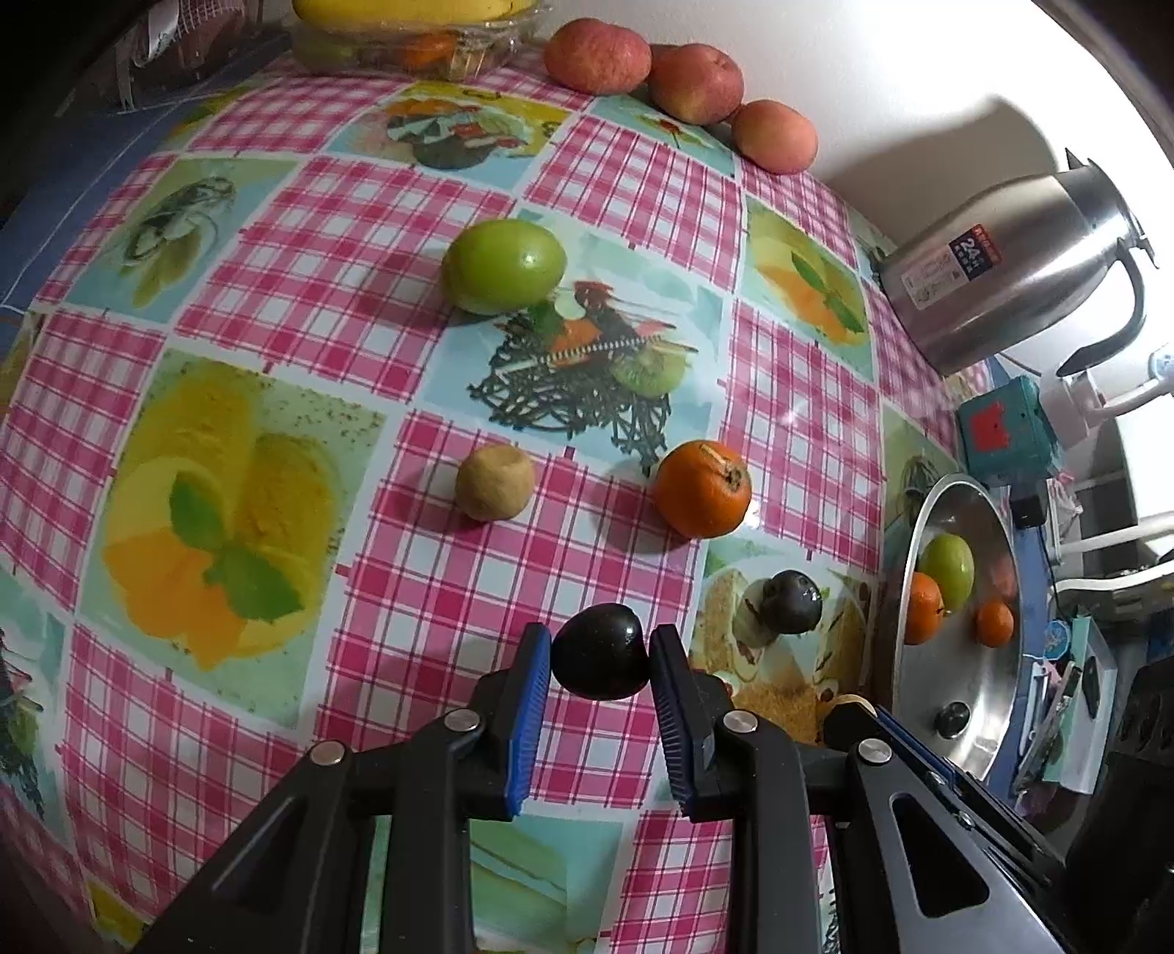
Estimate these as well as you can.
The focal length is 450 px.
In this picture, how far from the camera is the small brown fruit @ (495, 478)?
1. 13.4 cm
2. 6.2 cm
1. 13.4 cm
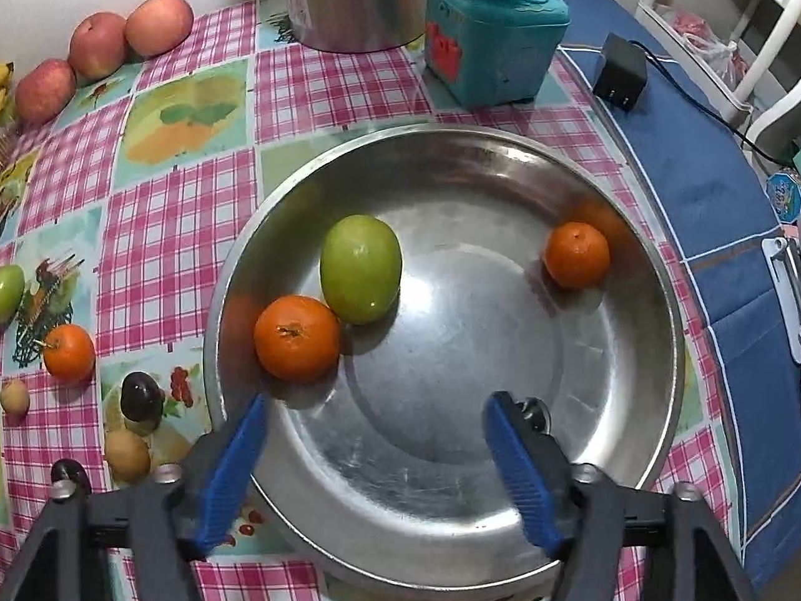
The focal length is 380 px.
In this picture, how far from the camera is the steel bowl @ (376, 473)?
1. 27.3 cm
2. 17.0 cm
2. 17.0 cm
